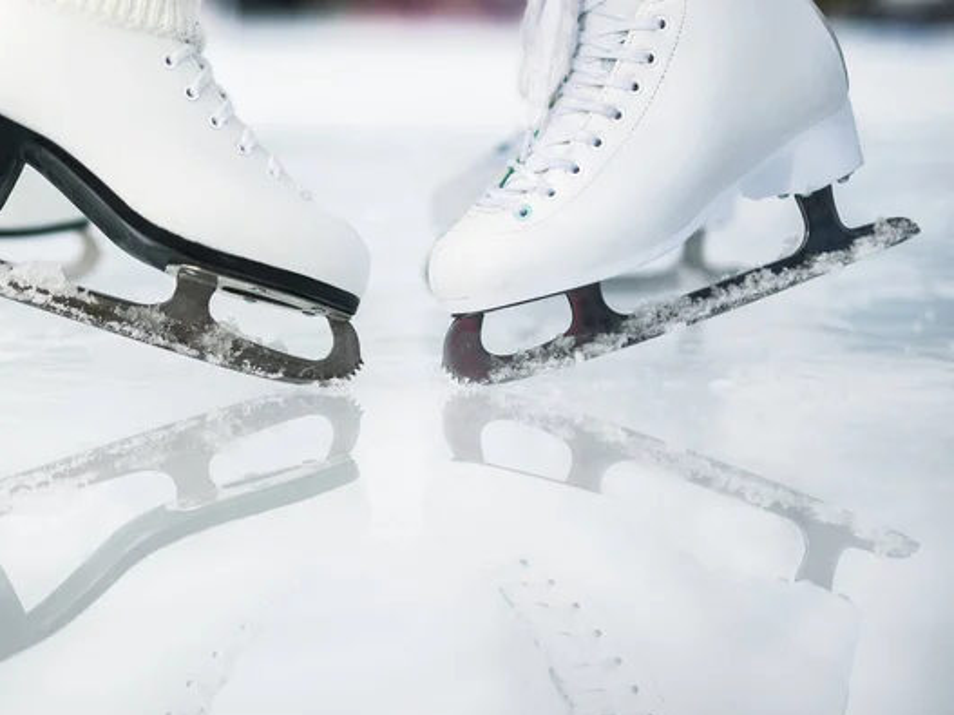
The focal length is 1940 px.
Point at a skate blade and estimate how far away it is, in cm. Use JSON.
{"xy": [677, 310], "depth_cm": 106.9}
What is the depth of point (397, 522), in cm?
85.4
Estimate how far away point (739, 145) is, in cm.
106.5
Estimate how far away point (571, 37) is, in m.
1.06
